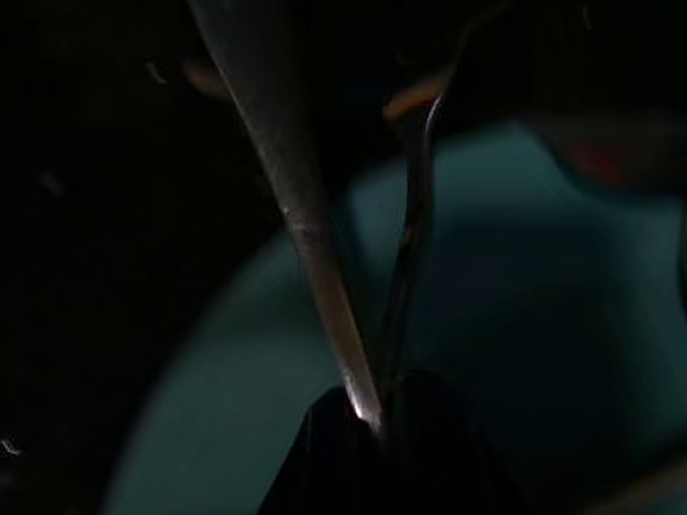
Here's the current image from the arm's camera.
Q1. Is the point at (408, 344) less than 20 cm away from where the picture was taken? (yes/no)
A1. yes

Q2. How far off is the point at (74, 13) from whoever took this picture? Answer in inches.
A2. about 9.5 in

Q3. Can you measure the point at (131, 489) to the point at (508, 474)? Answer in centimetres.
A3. about 9.0 cm

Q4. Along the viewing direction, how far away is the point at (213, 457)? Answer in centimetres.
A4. about 13.0 cm

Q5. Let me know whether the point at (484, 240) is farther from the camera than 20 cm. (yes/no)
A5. no

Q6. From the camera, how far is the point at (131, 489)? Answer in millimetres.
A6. about 133 mm

